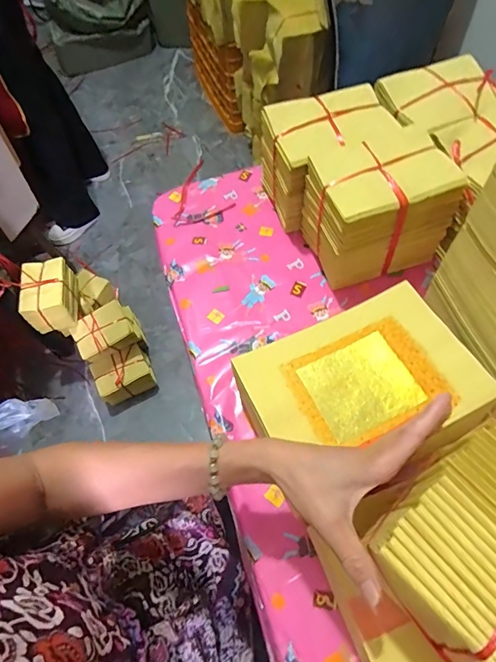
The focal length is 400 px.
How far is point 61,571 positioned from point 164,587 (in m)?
0.21

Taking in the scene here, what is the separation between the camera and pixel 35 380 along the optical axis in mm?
1389

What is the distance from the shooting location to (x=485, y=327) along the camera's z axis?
427 millimetres

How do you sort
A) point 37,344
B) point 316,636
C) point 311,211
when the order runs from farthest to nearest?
point 37,344
point 311,211
point 316,636

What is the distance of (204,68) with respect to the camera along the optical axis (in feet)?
6.08

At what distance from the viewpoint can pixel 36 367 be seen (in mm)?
1379

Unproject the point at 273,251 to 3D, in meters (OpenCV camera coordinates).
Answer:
(0.039, -0.121, 0.613)

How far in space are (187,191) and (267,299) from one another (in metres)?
0.25

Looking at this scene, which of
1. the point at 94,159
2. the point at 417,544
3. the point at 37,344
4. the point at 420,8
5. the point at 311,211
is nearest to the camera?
the point at 417,544

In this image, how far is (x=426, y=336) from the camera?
0.44 metres

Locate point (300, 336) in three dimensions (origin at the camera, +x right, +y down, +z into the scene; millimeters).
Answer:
(59, 7, 454)

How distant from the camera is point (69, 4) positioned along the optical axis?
6.015ft

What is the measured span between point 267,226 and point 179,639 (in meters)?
0.55

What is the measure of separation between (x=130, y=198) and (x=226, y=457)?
5.262ft

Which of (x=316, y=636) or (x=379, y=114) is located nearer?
(x=316, y=636)

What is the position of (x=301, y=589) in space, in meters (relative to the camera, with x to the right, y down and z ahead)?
(0.055, 0.263, 0.407)

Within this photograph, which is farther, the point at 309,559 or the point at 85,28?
the point at 85,28

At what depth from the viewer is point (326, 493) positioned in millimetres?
296

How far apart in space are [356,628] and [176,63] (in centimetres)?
240.6

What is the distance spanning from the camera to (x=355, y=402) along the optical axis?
416 mm

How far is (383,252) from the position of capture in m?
0.53

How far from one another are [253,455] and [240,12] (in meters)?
1.55
